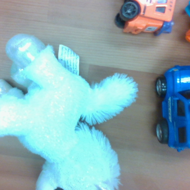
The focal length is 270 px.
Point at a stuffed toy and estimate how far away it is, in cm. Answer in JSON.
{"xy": [53, 122], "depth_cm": 27.2}
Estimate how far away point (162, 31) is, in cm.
31.2
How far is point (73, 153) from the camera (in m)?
0.286
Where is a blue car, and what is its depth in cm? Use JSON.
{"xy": [188, 108], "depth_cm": 29.0}
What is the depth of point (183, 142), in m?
0.297
